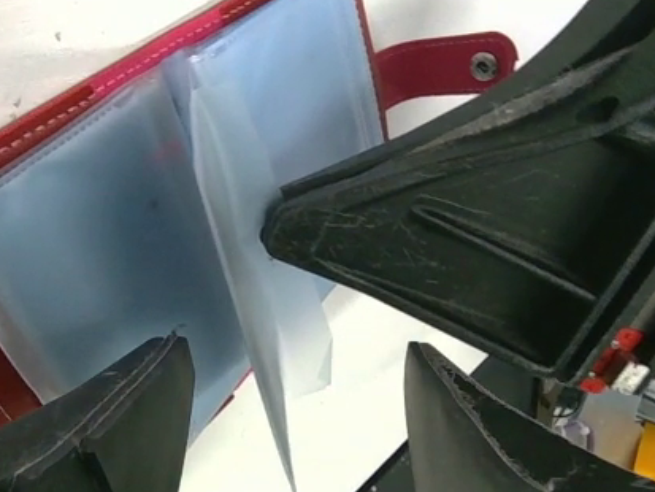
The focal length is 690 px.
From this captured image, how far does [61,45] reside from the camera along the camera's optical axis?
151mm

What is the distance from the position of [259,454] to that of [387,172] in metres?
0.123

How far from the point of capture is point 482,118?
171 mm

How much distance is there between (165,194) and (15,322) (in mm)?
48

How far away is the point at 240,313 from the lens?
185mm

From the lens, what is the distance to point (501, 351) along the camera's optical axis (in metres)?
0.167

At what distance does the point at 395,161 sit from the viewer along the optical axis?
167mm

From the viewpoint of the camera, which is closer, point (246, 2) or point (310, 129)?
point (246, 2)

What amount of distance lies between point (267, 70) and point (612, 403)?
60.2 cm

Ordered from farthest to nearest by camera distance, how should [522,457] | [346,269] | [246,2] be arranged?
[246,2] > [346,269] > [522,457]

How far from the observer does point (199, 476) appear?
0.215 metres

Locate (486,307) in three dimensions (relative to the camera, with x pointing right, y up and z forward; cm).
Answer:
(3.8, -1.5, 16.6)

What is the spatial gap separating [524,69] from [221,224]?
0.090 m

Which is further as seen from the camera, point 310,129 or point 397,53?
point 397,53

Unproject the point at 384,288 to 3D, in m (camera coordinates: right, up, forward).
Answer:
(0.014, -0.010, 0.166)

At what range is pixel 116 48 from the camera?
163 millimetres

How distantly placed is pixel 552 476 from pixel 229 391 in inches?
5.74

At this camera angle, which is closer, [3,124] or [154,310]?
[3,124]

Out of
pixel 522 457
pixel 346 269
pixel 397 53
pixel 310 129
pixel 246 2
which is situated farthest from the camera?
pixel 397 53

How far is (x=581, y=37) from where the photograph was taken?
0.596 feet

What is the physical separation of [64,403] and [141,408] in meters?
0.012

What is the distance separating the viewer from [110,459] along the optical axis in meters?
0.091

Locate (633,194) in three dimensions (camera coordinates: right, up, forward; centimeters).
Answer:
(7.0, 1.2, 16.0)
